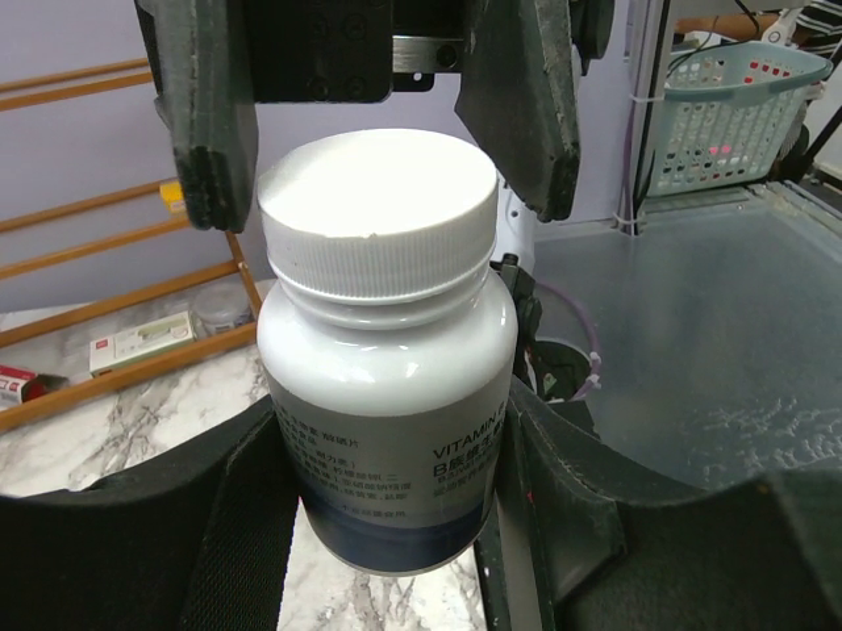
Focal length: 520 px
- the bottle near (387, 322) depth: 78 millimetres
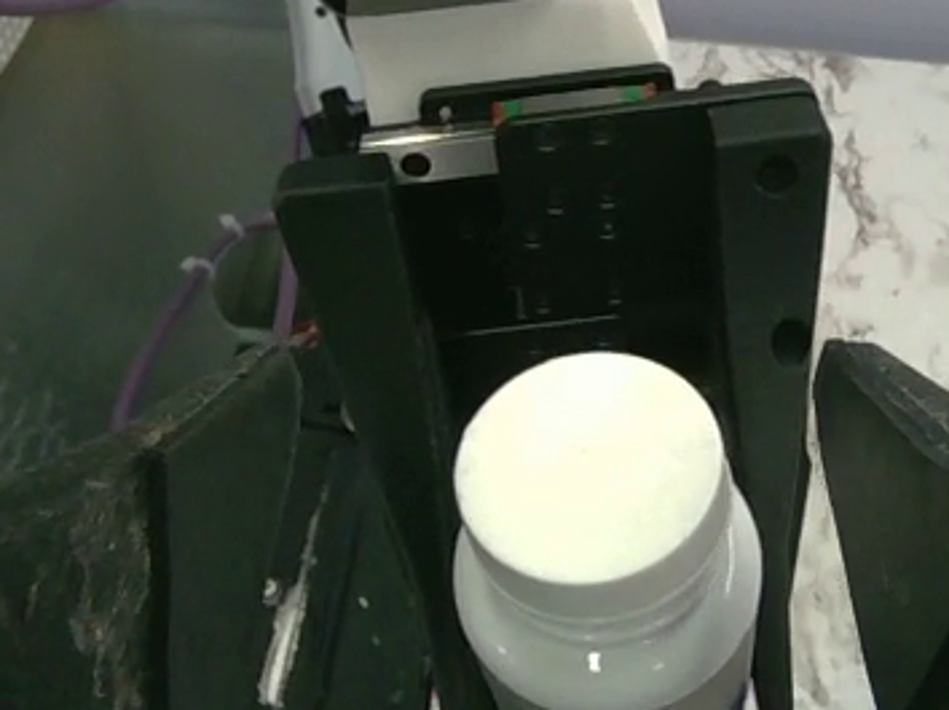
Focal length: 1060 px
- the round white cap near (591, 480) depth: 148 millimetres
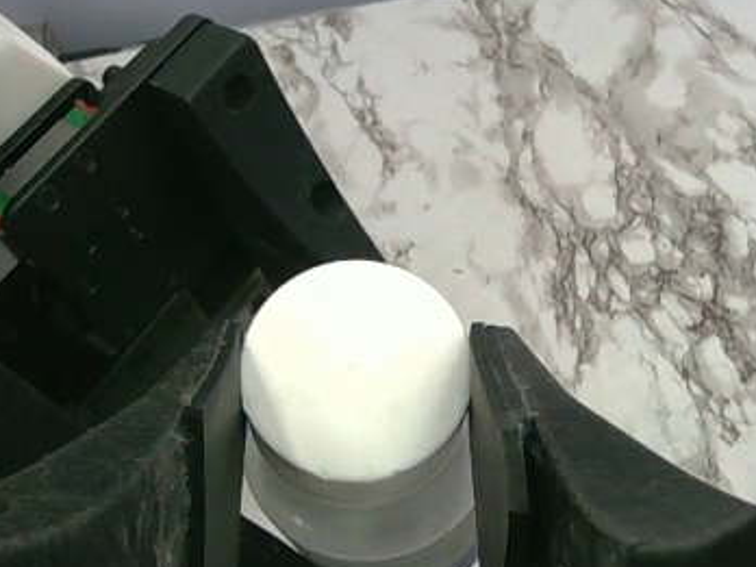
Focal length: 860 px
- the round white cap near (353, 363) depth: 139 millimetres
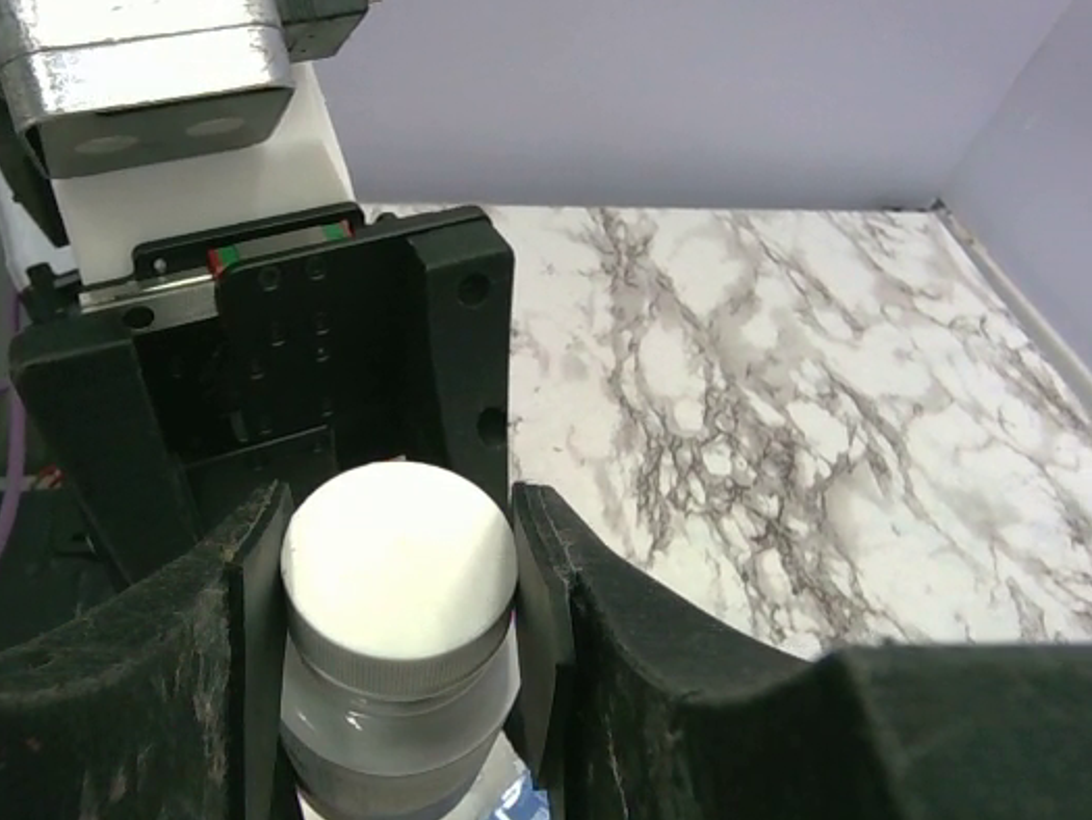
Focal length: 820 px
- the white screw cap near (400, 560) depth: 130 millimetres
